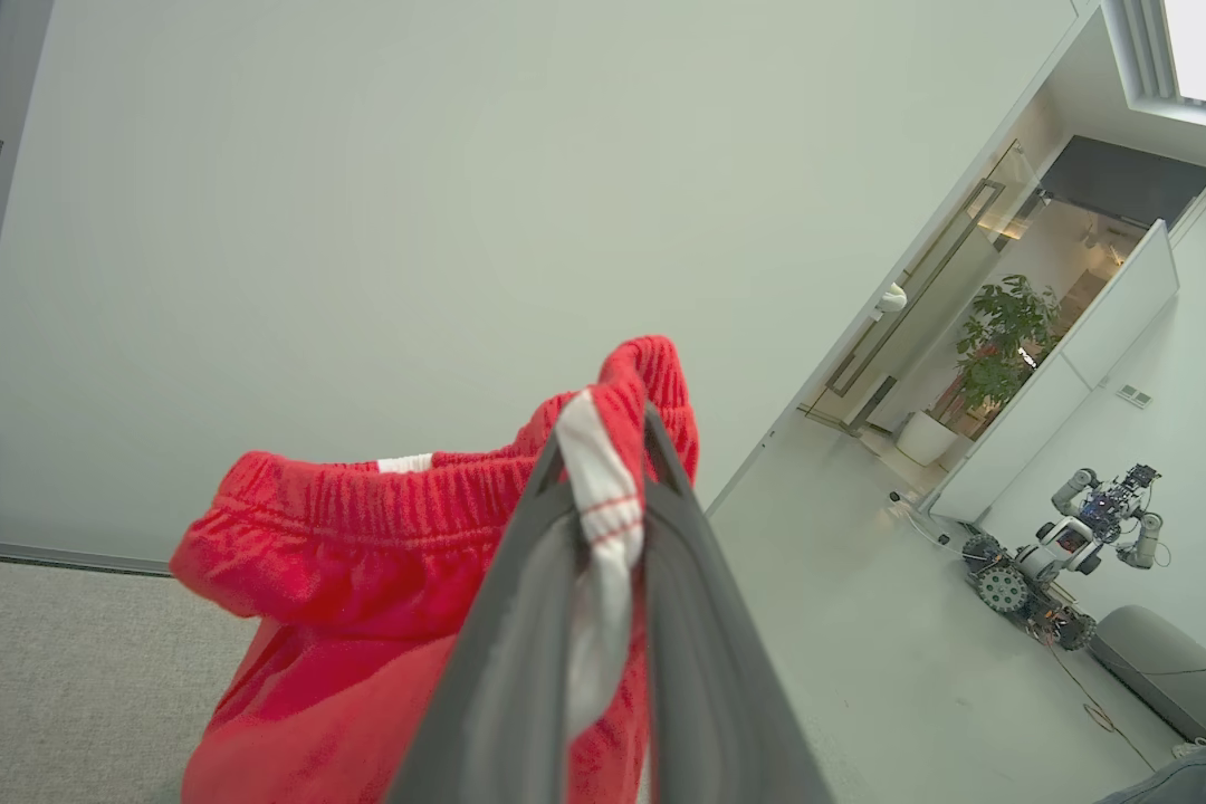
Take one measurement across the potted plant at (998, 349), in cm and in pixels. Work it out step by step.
Real size ~ 132.0 cm
Edges: (944, 452), (1032, 288)
Size in the image = sqrt((1032 - 944)**2 + (452 - 288)**2) = 186 px
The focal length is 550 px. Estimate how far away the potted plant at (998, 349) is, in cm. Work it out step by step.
Distance from the camera = focal length * real size / size in the image = 550 * 132.0 / 186 = 390.3 cm
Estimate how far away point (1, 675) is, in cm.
23.5
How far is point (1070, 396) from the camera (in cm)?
310.3
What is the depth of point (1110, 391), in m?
3.098
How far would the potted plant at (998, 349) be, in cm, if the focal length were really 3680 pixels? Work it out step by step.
Distance from the camera = focal length * real size / size in the image = 3680 * 132.0 / 186 = 2611.6 cm
